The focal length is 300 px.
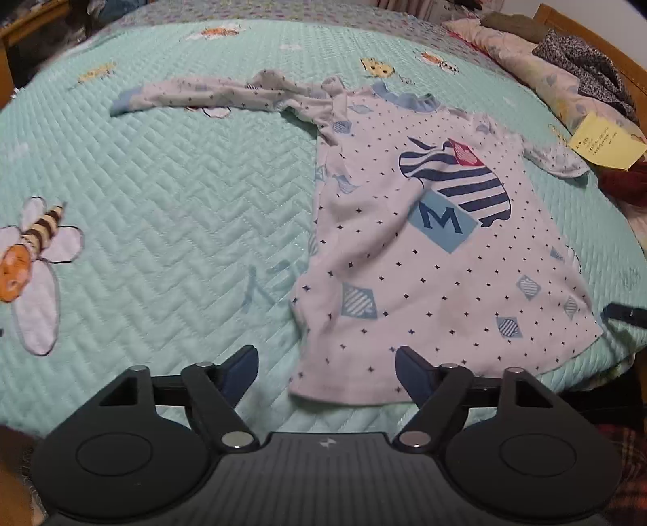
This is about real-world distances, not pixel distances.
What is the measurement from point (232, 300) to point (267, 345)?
4.2cm

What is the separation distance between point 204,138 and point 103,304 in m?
0.205

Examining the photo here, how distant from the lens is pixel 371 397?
18.8 centimetres

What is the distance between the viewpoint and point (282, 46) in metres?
0.488

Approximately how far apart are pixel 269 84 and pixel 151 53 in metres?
0.372

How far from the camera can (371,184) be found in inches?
11.23

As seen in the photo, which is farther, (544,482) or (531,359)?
(531,359)

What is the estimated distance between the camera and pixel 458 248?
0.265 m

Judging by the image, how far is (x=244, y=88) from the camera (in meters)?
0.320

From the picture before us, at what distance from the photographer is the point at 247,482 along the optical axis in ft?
0.145

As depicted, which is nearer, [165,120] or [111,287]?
[111,287]

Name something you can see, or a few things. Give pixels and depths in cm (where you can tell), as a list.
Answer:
- mint quilted bedspread (161, 202): 23.6 cm
- yellow paper note (602, 141)

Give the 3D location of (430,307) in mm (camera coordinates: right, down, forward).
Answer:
(81, 22, 227)

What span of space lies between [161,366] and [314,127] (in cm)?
30.0

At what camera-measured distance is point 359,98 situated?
0.387 metres

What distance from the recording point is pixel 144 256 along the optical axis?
207mm

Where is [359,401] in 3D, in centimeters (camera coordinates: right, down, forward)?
(2.1, 8.0, 18.6)

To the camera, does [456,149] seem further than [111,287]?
Yes
